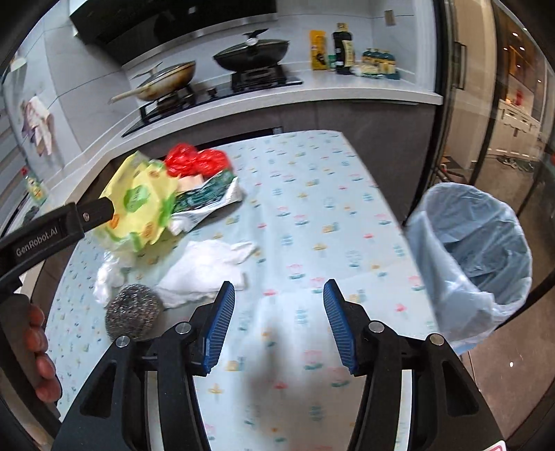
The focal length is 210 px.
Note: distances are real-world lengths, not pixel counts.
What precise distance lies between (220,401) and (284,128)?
28.61 inches

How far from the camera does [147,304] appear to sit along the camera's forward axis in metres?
0.196

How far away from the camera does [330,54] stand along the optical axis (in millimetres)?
822

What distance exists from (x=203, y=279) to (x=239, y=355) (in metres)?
0.090

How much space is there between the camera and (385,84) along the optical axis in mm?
599

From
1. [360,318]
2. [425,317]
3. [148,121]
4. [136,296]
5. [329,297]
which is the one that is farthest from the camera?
[148,121]

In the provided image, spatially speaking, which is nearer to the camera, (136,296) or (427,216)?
(136,296)

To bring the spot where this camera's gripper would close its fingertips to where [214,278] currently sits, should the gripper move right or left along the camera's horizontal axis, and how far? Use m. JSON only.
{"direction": "left", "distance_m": 0.071}

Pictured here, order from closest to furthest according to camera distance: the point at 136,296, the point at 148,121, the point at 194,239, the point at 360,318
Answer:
the point at 360,318 < the point at 136,296 < the point at 194,239 < the point at 148,121

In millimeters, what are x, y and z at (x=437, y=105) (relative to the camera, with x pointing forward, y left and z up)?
(566, -635, 510)

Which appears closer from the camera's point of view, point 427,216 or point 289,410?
point 289,410

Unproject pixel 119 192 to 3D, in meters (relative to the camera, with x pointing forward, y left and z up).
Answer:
(0.240, 0.227, 0.058)

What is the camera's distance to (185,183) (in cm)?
36.1

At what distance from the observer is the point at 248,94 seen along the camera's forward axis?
598mm

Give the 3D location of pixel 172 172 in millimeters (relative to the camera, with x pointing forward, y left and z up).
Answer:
(360, 200, 114)

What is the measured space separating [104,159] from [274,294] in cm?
82.8

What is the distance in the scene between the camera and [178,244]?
0.293 meters

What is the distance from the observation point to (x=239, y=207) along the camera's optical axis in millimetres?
322

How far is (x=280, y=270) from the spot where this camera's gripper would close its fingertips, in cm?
10.9

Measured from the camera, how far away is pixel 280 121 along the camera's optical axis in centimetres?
64.3

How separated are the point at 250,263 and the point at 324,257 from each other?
0.285ft

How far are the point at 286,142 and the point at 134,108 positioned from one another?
1138mm

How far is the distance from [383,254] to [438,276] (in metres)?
0.076

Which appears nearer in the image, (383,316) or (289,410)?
(289,410)

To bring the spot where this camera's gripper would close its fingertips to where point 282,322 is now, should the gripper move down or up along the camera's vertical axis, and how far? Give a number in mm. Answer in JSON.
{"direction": "down", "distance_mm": 51}

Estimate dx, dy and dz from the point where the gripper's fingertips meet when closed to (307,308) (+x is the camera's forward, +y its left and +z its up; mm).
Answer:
(75, -27, -38)

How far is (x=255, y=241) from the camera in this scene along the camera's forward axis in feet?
0.893
